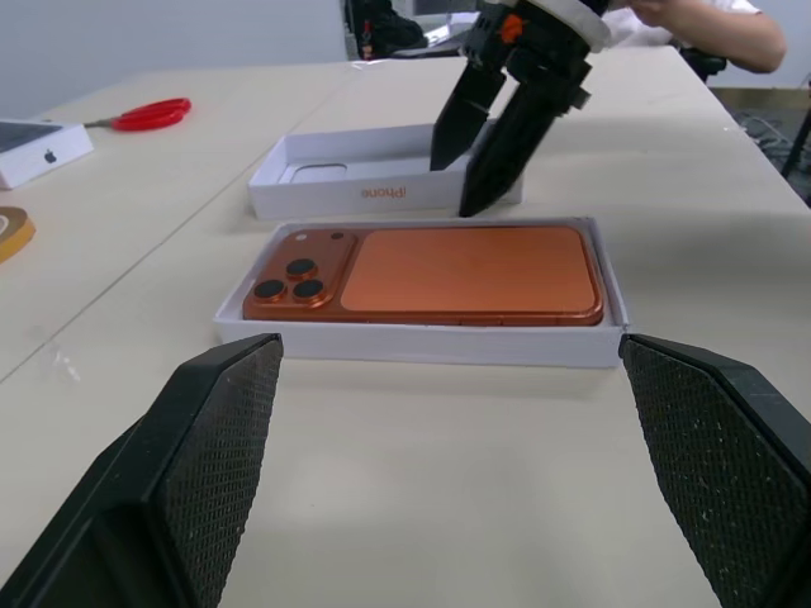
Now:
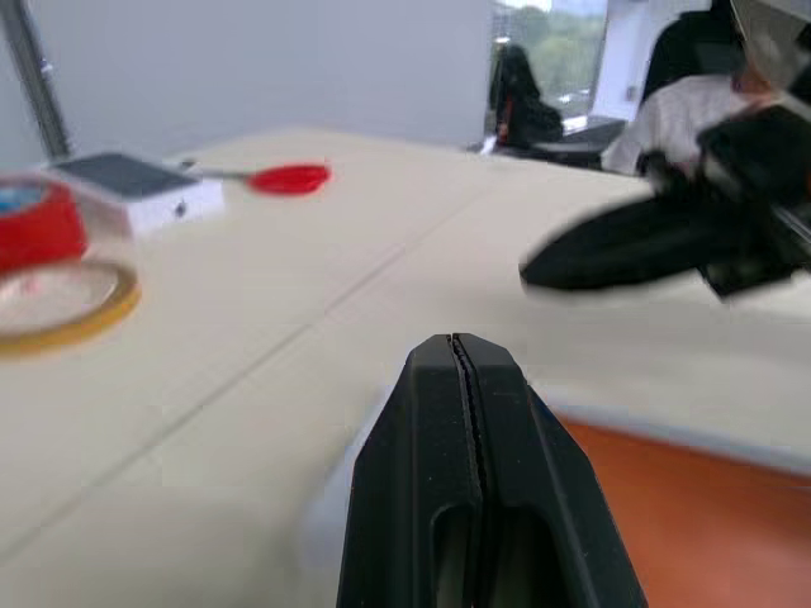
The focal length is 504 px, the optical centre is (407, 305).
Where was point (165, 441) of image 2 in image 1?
[85, 306]
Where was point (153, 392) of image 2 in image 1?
[65, 282]
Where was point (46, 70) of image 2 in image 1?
out of view
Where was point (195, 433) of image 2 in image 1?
[110, 297]
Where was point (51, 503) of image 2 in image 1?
[0, 360]
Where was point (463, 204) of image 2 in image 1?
[318, 105]
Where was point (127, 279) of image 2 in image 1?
[16, 218]
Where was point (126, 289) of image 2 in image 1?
[17, 226]
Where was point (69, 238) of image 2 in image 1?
out of view
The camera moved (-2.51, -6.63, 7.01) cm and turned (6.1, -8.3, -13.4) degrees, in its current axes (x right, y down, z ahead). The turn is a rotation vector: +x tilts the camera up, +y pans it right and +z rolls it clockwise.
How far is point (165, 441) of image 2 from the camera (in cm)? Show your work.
In image 1: (85, 306)
Lens distortion: small
Corrected for the turn = (85, 306) rotated by (-6.1, 8.3, 13.4) degrees = (181, 296)
Parallax in y = 296 - 441 = -145 px
Pixels from centre = 296 - 305 = -9 px
Depth = (focal length · move down - pixels from centre · move ahead) / parallax = (504 · (-6.63) - (-9) · 7.01) / (-145) = (-3341.52 - (-63.09)) / (-145) = -3278.43 / (-145) = 22.6 cm
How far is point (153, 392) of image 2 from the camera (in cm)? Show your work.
In image 1: (65, 282)
Lens distortion: small
Corrected for the turn = (65, 282) rotated by (-6.1, 8.3, 13.4) degrees = (171, 271)
Parallax in y = 271 - 392 = -121 px
Pixels from centre = 271 - 305 = -34 px
Depth = (focal length · move down - pixels from centre · move ahead) / parallax = (504 · (-6.63) - (-34) · 7.01) / (-121) = (-3341.52 - (-238.34)) / (-121) = -3103.18 / (-121) = 25.6 cm
